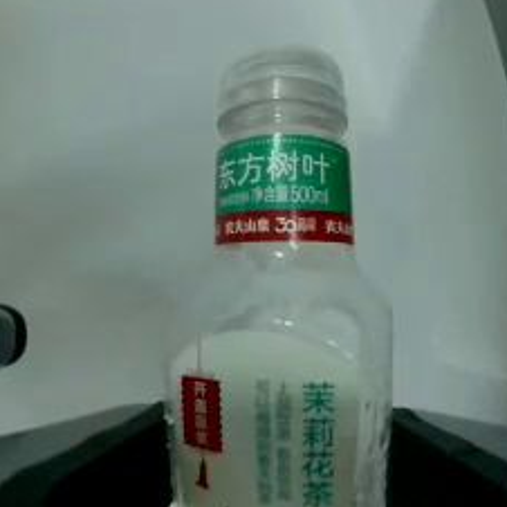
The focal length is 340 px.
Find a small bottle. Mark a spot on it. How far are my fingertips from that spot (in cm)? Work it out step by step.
Where the fingertips would meet: at (263, 411), depth ≈ 10.7 cm
Small bottle: at (277, 378), depth ≈ 6.6 cm
Forward = object depth − fingertip depth = 6.6 − 10.7 = -4.1 cm
Right of the fingertips ≈ 0.5 cm
Down from the fingertips ≈ -2.8 cm
Total distance = √(forward² + right² + down²) = √((-4.1)² + 0.5² + (-2.8)²) = 5.0 cm
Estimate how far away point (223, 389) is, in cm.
6.8
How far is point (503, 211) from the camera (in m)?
0.307
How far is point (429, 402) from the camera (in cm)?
49.1
